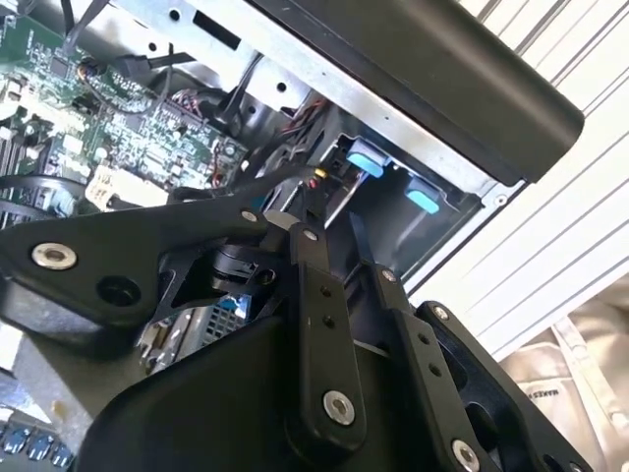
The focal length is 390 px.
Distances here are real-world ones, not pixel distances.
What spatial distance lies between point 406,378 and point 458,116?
101mm

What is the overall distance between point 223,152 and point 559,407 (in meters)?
0.557

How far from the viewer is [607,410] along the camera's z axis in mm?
500

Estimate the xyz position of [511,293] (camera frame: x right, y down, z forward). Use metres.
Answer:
(0.212, 0.062, 0.413)

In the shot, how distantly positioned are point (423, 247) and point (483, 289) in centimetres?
25.2

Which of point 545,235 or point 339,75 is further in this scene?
point 545,235

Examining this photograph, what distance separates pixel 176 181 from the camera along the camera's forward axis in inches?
12.68

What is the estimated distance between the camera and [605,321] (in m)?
0.634

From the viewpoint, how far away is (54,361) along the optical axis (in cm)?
6.1

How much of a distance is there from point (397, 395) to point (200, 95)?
256mm

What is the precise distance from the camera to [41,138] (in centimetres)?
30.4

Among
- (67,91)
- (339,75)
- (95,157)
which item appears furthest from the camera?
(95,157)

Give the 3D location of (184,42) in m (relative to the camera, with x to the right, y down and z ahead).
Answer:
(-0.065, -0.097, 0.194)

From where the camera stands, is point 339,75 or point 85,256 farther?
point 339,75

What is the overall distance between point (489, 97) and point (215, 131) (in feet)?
0.703

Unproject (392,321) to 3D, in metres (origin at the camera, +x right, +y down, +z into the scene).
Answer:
(0.020, 0.021, 0.096)

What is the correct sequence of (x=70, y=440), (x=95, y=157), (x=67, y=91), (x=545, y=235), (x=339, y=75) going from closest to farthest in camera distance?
(x=70, y=440), (x=339, y=75), (x=67, y=91), (x=95, y=157), (x=545, y=235)

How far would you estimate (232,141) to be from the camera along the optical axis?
304 millimetres

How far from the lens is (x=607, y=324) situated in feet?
2.064

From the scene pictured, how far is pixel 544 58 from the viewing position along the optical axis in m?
0.285

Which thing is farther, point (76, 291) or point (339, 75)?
point (339, 75)

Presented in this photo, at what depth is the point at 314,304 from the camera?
8.4 centimetres

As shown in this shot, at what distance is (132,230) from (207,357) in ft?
0.104
